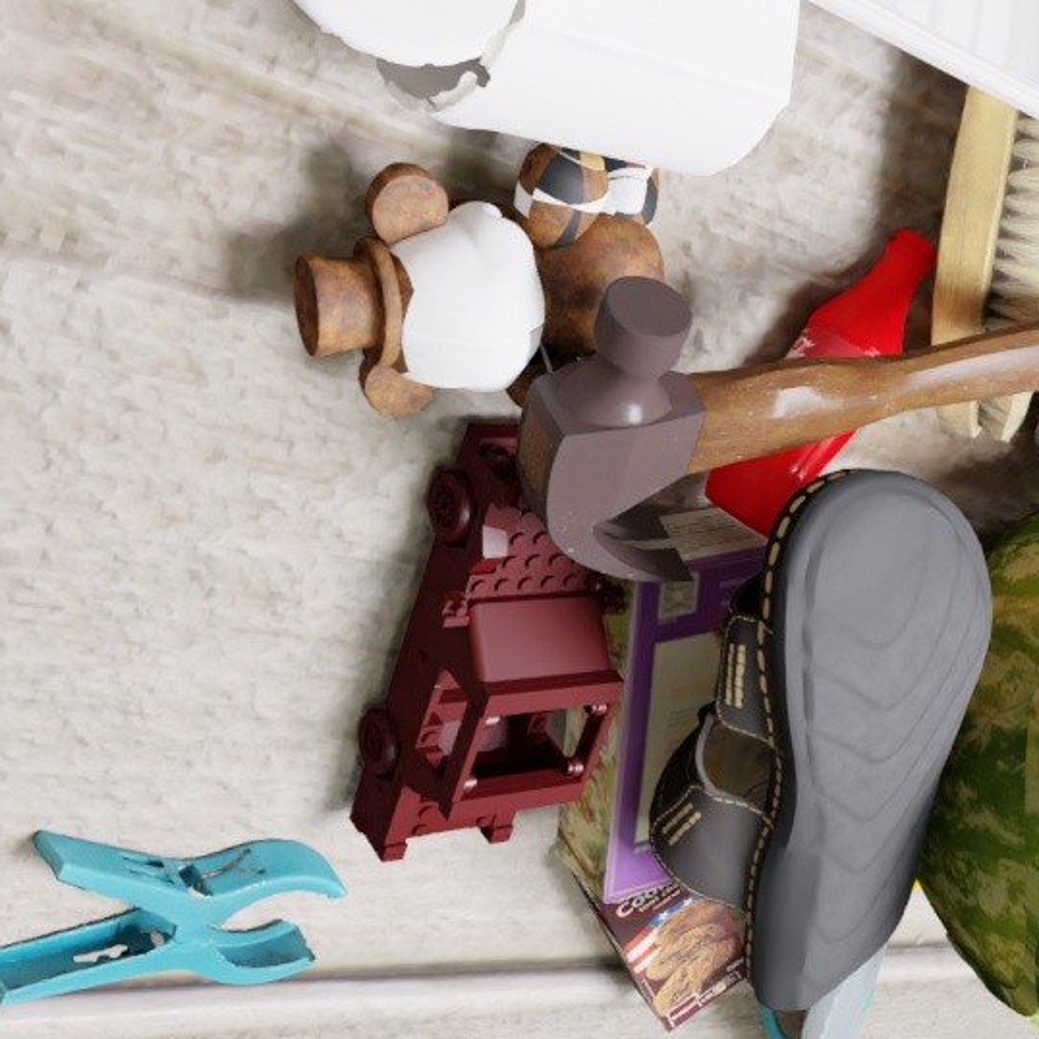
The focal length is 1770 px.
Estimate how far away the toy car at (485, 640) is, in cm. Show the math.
Opposite edges: (513, 422), (383, 860)
Actual size ≈ 15.9 cm
Size in pixels = √((513 − 383)² + (860 − 422)²) = 457 px
Depth = focal length × actual size ÷ size in pixels = 1770 × 15.9 ÷ 457 = 61.6 cm
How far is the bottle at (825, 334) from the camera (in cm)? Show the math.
Opposite edges: (922, 235), (737, 520)
Actual size ≈ 12.2 cm
Size in pixels = √((922 − 737)² + (520 − 235)²) = 340 px
Depth = focal length × actual size ÷ size in pixels = 1770 × 12.2 ÷ 340 = 63.5 cm
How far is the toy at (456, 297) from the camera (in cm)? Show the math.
Opposite edges: (295, 306), (663, 259)
Actual size ≈ 10.8 cm
Size in pixels = √((663 − 295)² + (306 − 259)²) = 371 px
Depth = focal length × actual size ÷ size in pixels = 1770 × 10.8 ÷ 371 = 51.5 cm
